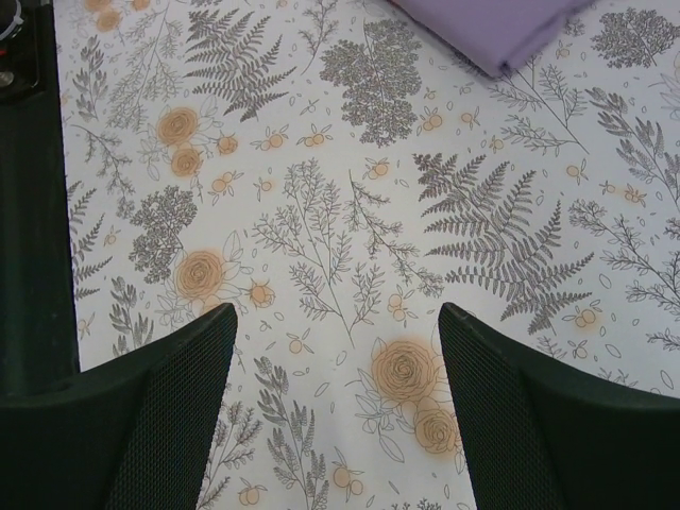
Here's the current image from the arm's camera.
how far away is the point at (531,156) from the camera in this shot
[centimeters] 30.9 centimeters
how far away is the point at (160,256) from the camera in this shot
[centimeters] 33.6 centimeters
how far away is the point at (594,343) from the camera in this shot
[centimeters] 26.3 centimeters
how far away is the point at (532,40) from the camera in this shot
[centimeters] 31.1 centimeters
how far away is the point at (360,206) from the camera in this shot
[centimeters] 32.0 centimeters
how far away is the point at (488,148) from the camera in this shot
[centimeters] 31.7 centimeters
